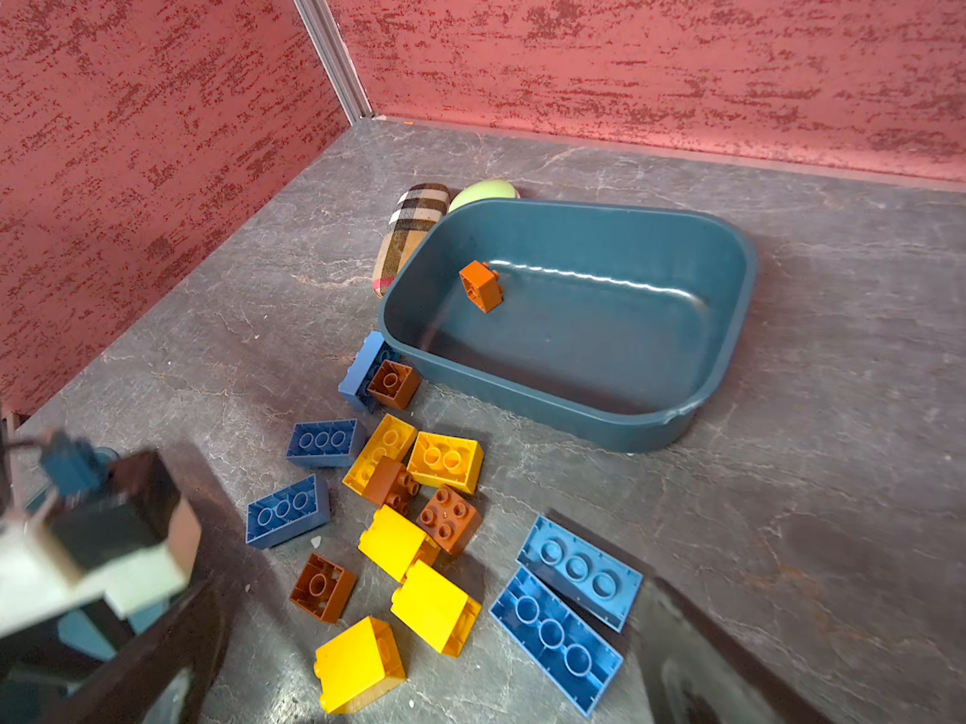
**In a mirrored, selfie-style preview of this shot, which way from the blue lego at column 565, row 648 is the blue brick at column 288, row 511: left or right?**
Right.

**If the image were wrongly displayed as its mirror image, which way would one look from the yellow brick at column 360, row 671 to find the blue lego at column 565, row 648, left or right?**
Left.

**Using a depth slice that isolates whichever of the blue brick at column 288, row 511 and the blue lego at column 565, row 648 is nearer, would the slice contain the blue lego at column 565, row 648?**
Yes.

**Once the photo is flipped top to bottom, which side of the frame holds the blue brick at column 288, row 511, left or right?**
Left.

